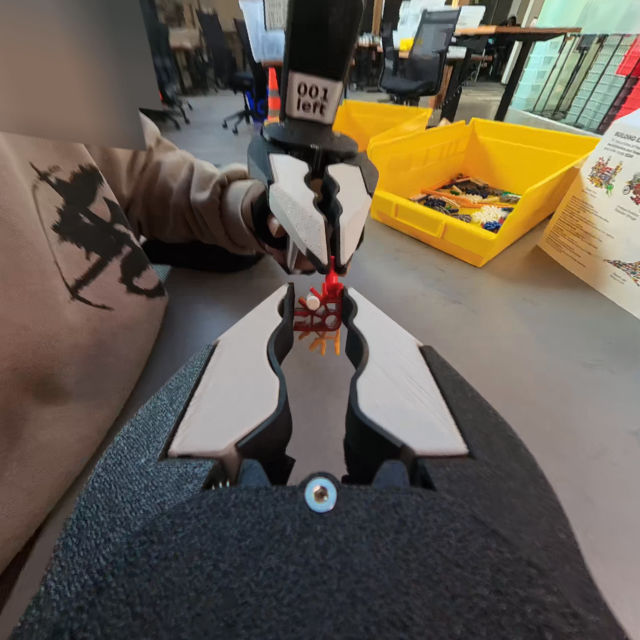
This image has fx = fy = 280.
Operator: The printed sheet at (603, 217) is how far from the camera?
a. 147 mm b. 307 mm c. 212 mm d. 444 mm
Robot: b
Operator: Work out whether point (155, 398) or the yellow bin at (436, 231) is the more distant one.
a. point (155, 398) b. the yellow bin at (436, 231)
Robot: b
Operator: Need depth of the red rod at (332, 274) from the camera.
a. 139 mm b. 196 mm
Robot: a
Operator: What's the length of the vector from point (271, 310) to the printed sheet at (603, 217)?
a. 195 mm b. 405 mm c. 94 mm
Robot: b
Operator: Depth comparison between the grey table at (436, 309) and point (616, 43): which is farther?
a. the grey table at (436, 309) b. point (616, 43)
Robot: b
